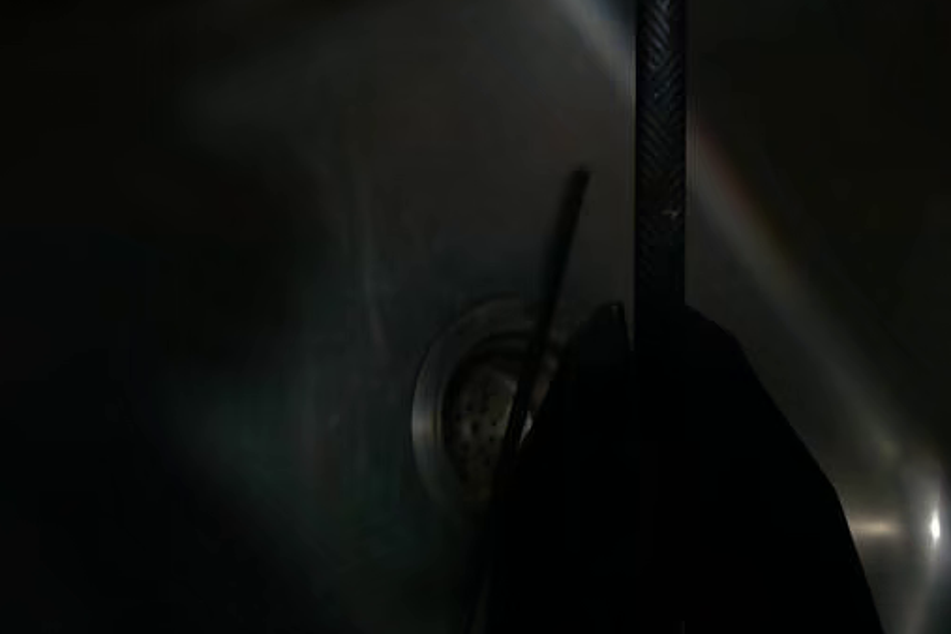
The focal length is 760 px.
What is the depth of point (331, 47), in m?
0.295
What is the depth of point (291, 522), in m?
0.251
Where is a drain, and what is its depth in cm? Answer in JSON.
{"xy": [473, 362], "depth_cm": 30.1}
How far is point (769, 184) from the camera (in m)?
0.369
